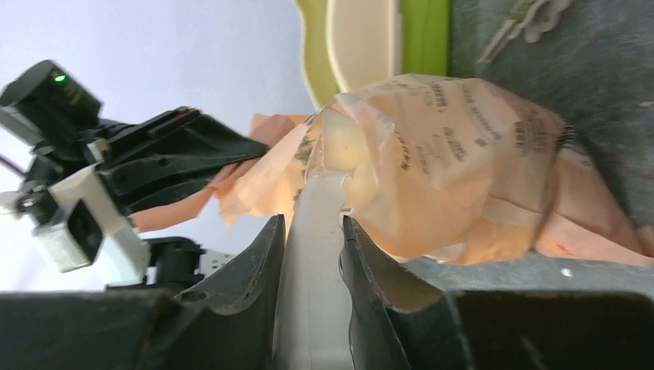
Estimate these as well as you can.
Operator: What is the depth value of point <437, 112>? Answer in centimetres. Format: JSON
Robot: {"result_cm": 24}
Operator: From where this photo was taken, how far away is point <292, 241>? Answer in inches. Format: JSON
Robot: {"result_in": 5}
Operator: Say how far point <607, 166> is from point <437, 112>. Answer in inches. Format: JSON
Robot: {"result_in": 5}
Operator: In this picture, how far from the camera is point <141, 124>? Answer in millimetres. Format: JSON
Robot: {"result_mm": 306}
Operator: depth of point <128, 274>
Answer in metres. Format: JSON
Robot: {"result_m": 0.52}
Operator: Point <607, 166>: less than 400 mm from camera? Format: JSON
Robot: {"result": true}
